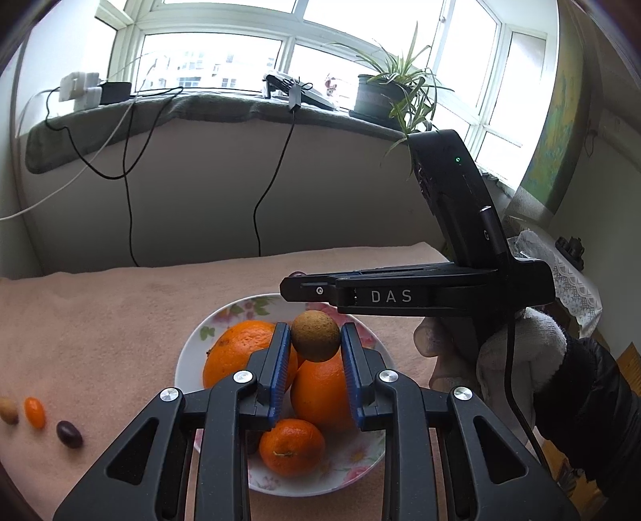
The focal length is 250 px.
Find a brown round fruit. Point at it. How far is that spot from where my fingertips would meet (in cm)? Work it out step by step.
Where the fingertips would meet: pixel (315, 330), depth ≈ 13.1 cm
Brown round fruit: pixel (315, 336), depth ≈ 11.2 cm
Ahead = object depth - fingertip depth = 11.2 - 13.1 = -1.9 cm
Right of the fingertips ≈ 0.0 cm
Down from the fingertips ≈ -0.2 cm
Total distance = √(ahead² + right² + down²) = √((-1.9)² + 0.0² + (-0.2)²) = 1.9 cm
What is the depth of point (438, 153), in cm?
11.0
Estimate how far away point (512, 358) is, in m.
0.096
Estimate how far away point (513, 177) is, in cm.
136.1
